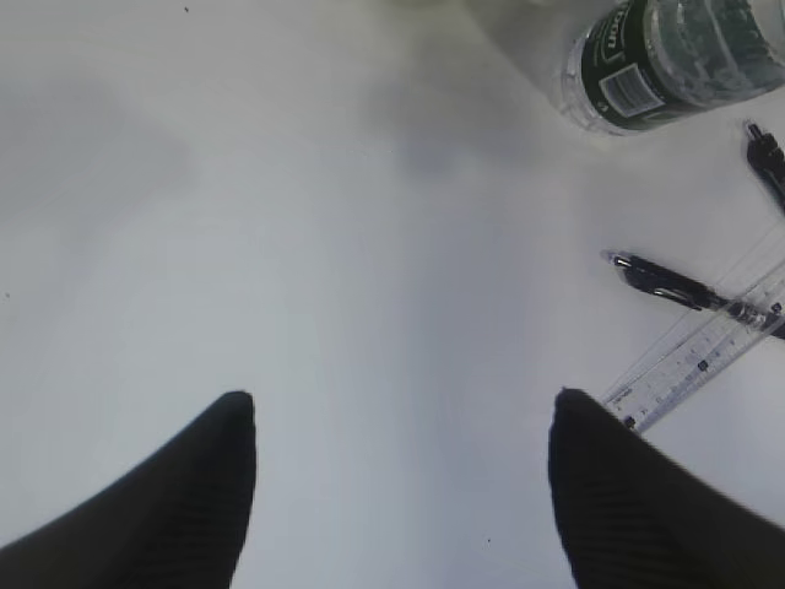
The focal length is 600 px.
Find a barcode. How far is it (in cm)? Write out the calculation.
Position in the image: (628, 92)
Opposite edges: (620, 70), (641, 113)
Apparent size = √((641 − 620)² + (113 − 70)²) = 48 px
True size ≈ 2.2 cm
Depth = focal length × true size ÷ apparent size = 600 × 2.2 ÷ 48 = 27.5 cm
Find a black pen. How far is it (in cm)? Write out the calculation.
Position in the image: (647, 276)
Opposite edges: (611, 263), (772, 322)
Apparent size = √((772 − 611)² + (322 − 263)²) = 171 px
True size ≈ 10.1 cm
Depth = focal length × true size ÷ apparent size = 600 × 10.1 ÷ 171 = 35.4 cm
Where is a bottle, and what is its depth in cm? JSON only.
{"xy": [658, 61], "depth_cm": 23.6}
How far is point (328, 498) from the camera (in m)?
0.312
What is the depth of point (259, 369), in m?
0.304
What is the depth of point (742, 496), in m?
0.347
